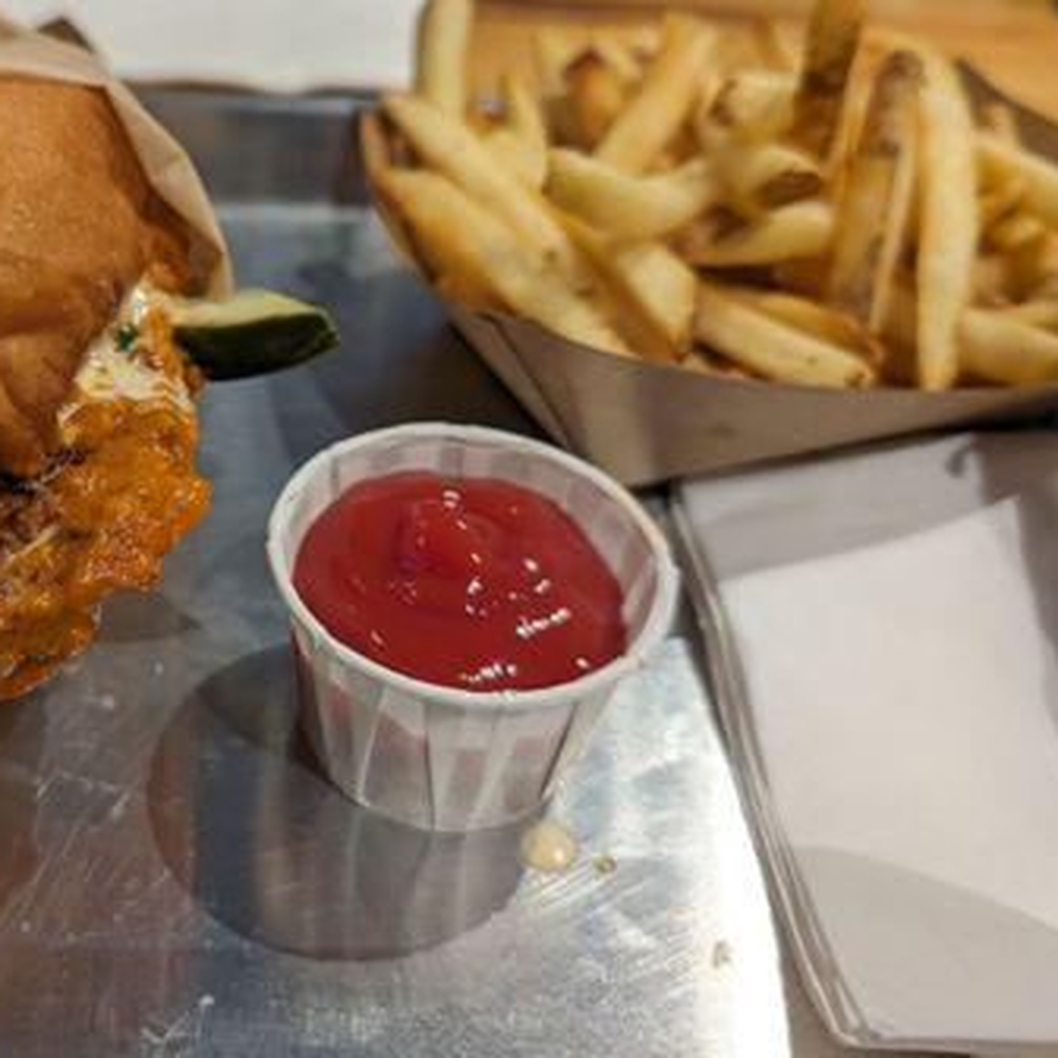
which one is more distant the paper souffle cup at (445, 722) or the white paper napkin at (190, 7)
white paper napkin

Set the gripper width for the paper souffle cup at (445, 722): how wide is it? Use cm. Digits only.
6.1

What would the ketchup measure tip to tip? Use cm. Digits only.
5.0

